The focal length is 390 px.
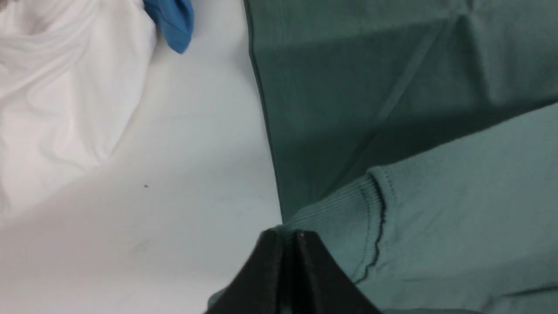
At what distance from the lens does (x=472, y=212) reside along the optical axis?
0.201 meters

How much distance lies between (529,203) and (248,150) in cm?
17.6

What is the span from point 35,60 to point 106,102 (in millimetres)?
50

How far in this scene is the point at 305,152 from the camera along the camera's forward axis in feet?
0.895

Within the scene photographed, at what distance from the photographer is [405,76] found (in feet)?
0.836

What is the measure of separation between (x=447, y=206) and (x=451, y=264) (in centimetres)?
4.5

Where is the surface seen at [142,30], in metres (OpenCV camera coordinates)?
(-0.094, -0.089, 0.267)

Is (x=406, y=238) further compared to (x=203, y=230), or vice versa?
(x=203, y=230)

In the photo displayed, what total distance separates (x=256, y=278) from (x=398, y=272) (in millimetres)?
142

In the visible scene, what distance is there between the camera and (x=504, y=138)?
188 millimetres

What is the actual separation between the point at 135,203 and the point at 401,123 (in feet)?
0.686

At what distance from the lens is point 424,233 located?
196 millimetres

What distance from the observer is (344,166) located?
0.873ft

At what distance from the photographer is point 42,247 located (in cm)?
33.8

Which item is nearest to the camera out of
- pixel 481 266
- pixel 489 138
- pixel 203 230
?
pixel 489 138

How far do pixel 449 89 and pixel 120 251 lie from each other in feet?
0.891

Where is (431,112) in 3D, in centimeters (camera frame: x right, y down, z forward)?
(9.6, -3.2, 25.2)

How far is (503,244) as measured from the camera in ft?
0.731

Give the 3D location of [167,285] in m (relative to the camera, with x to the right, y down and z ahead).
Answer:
(-0.088, 0.096, 0.306)

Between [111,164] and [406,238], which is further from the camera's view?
[111,164]

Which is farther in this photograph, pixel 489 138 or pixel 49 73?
pixel 49 73

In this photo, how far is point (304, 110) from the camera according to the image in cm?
27.2

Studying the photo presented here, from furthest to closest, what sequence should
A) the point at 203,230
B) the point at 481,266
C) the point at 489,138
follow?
1. the point at 203,230
2. the point at 481,266
3. the point at 489,138
